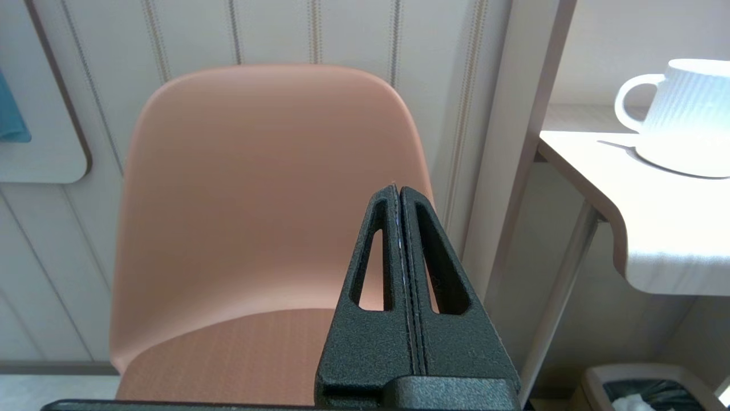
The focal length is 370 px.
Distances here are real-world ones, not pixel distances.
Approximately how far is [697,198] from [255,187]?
1.628 feet

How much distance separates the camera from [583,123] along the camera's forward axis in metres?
0.523

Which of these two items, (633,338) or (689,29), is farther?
(633,338)

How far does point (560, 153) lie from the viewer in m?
0.435

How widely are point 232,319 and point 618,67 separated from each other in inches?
27.53

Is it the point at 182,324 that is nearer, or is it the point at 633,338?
the point at 182,324

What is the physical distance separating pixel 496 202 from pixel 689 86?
25.5 cm

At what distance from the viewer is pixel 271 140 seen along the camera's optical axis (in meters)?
0.487

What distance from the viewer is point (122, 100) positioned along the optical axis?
55.2 centimetres

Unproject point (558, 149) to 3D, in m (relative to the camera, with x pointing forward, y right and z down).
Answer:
(0.445, 0.235, -0.073)

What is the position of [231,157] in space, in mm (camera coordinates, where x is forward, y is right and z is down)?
(486, -172, -70)

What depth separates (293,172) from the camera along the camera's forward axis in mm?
504

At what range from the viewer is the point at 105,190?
0.634m

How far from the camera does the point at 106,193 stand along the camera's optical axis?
637 millimetres

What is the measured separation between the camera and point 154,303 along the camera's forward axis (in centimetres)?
50.7

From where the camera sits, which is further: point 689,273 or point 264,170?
point 264,170

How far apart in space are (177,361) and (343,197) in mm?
309

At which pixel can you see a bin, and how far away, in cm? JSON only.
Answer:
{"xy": [651, 390], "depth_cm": 75.2}
